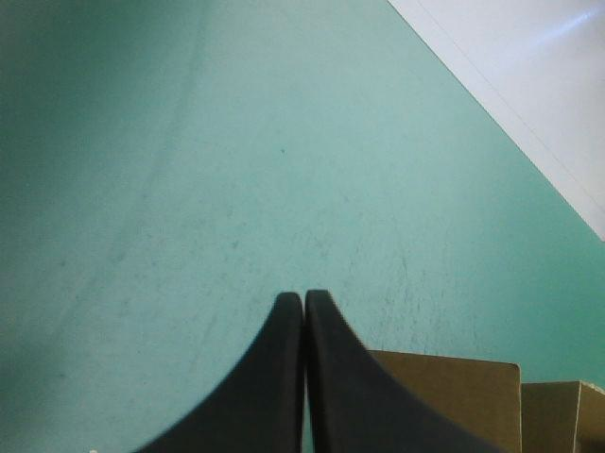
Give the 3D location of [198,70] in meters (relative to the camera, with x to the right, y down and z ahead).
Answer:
(-0.067, -0.089, 0.314)

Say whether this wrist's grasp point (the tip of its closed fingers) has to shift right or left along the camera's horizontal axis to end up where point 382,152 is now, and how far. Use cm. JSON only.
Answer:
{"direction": "right", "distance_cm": 7.3}

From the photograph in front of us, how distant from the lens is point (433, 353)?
0.383 meters

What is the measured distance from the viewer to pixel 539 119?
23.45 inches

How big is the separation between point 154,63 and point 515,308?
1.365 ft

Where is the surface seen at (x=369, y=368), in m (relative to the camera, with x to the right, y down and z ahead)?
(0.012, 0.028, 0.081)

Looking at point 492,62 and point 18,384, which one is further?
point 492,62

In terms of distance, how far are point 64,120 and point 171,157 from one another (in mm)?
59

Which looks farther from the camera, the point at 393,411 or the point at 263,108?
the point at 263,108

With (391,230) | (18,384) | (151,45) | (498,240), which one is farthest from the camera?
(498,240)

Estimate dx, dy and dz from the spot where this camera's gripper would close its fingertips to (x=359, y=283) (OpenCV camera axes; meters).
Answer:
(0.044, 0.029, 0.232)

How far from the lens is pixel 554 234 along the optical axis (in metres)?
0.596

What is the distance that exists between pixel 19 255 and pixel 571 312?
1.895 ft

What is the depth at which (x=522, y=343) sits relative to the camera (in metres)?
0.472

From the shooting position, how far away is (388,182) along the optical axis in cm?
41.0

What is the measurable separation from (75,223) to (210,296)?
83 mm

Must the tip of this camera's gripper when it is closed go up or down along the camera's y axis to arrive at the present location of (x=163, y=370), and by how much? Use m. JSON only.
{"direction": "down", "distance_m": 0.055}

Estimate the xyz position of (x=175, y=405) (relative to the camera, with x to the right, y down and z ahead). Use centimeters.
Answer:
(-6.3, 10.4, 24.2)

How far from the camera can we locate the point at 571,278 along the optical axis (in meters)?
0.588

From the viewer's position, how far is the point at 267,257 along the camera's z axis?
30.5 cm

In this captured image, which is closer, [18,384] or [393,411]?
[393,411]

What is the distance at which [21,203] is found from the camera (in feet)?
0.734

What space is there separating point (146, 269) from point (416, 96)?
0.339 metres

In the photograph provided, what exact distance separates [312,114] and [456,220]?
0.191 m

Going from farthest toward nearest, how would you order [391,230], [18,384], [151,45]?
[391,230] > [151,45] > [18,384]

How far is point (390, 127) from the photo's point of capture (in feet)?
1.435

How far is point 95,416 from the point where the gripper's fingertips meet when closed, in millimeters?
152
